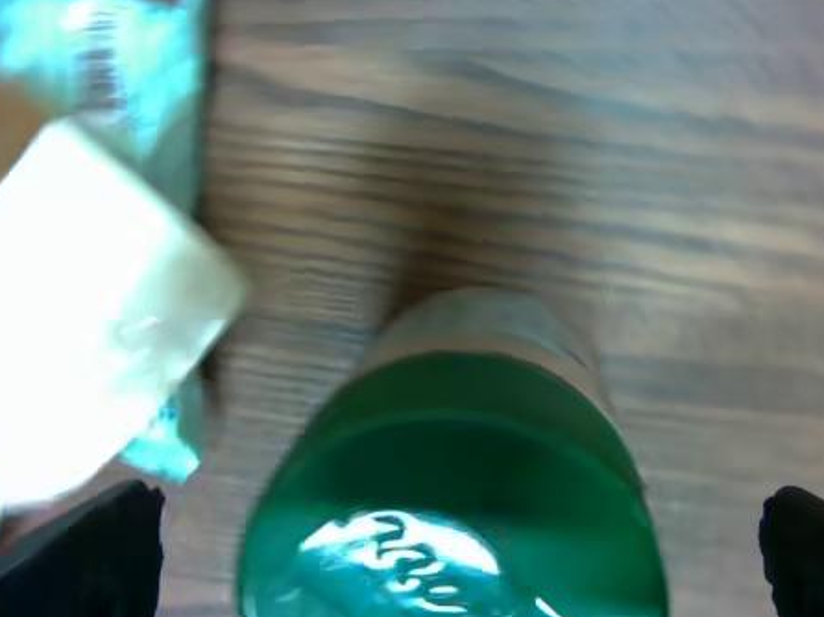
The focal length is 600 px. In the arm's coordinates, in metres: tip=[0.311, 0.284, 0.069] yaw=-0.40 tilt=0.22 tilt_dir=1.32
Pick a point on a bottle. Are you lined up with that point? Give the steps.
Bottle: pixel (453, 501)
Spot straight below the gripper: (475, 514)
Error right in the picture ~ -0.002 m
Error up in the picture ~ 0.011 m
Picture right, in the arm's axes = (cos(yaw), sin(yaw)) = (cos(-0.40), sin(-0.40)) = (0.921, -0.389)
Picture up, in the arm's axes = (-sin(yaw), cos(yaw)) = (0.389, 0.921)
Move = error right * picture right + error up * picture up = -0.002 * (0.921, -0.389) + 0.011 * (0.389, 0.921) = (0.002, 0.011) m
Target = tip + move = (0.311, 0.284) + (0.002, 0.011) = (0.313, 0.295) m
Length of the move = sqrt(0.002**2 + 0.011**2) = 0.011 m
Lined up (within 0.02 m)? 0.011 < 0.02, so yes
